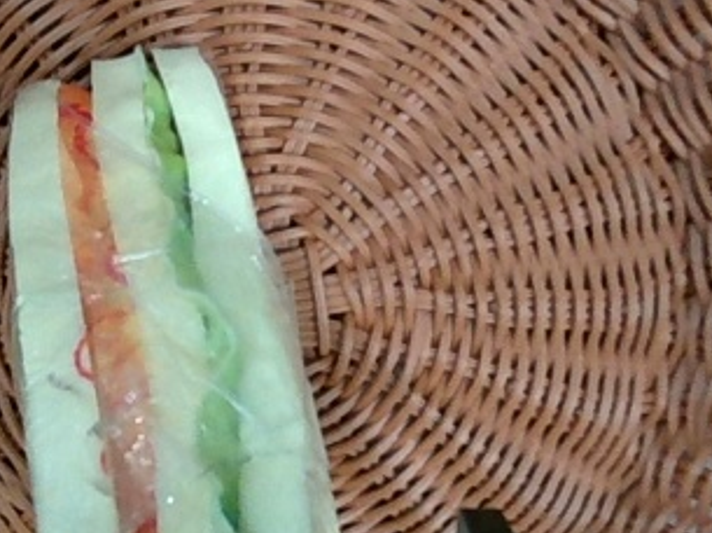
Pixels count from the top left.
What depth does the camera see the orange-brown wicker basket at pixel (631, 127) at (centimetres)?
23.7
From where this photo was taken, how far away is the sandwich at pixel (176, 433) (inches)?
5.9
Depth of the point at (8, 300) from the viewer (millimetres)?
229
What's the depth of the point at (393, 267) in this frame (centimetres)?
23.3
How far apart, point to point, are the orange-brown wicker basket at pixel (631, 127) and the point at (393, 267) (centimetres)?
7.0
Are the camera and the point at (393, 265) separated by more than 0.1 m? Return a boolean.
true
